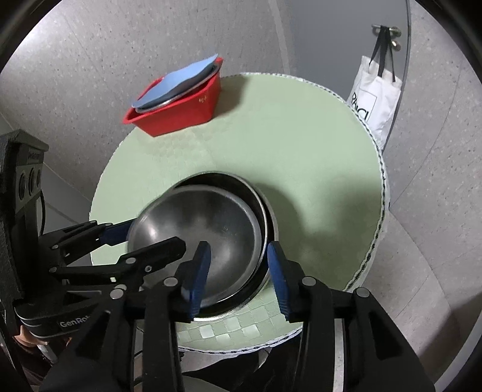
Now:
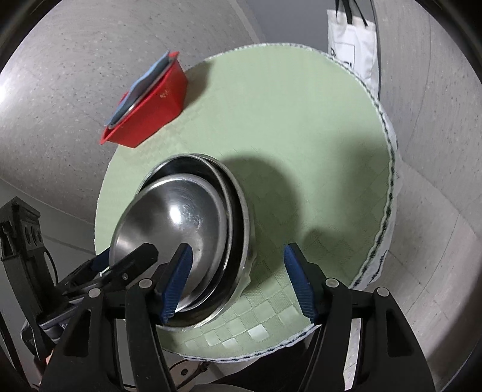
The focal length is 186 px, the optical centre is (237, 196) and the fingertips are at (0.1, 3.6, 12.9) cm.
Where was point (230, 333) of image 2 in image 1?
[226, 329]
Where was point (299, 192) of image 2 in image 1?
[303, 224]
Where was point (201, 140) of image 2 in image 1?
[227, 153]
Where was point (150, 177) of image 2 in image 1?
[186, 180]
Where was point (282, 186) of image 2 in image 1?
[290, 214]
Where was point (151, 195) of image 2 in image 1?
[185, 196]
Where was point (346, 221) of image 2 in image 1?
[335, 258]
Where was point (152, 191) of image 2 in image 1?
[187, 193]
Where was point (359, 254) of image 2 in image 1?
[340, 283]
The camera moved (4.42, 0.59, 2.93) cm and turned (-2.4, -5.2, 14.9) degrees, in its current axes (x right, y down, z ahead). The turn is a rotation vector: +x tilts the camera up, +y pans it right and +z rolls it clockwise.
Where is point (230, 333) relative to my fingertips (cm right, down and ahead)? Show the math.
In image 1: (226, 329)
Lens distortion: too large to triangulate
Depth by eye ≈ 13.6 cm
Right of the camera ≈ -0.6 cm
Down from the camera ≈ 12.6 cm
Offset = (right, down, depth) − fingertips = (-0.6, 12.6, 13.6) − (0.1, 3.6, 12.9) = (-0.7, 9.0, 0.7) cm
Between the fingers? no
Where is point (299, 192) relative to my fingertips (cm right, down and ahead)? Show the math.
In image 1: (303, 224)
Lens distortion: too large to triangulate
Depth by eye ≈ 16.2 cm
Right of the camera ≈ 5.6 cm
Down from the camera ≈ -0.3 cm
Offset = (right, down, depth) − fingertips = (5.6, -0.3, 16.2) − (0.1, 3.6, 12.9) = (5.5, -3.9, 3.3) cm
Between the fingers? no
